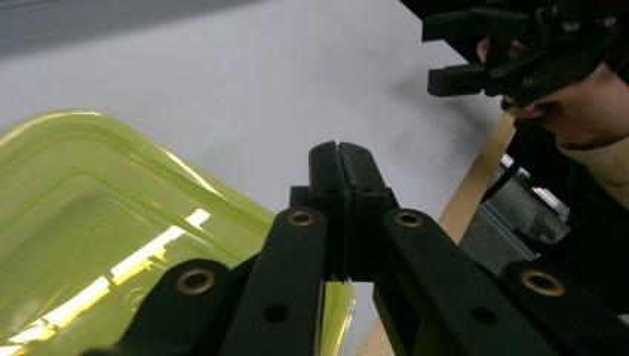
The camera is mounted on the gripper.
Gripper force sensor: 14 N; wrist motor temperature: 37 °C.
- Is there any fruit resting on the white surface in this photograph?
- No, there is not.
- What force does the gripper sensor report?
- 14 N.
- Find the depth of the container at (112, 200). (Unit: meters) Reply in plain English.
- The container at (112, 200) sits about 0.169 m away.
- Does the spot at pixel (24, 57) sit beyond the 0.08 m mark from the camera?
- yes
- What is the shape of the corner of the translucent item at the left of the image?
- The corner of the translucent item is rounded.
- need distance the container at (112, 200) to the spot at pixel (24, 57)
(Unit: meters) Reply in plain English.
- Best guess: 0.109 m.
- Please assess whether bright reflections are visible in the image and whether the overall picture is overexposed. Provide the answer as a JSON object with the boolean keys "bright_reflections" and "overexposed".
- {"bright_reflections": true, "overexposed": false}
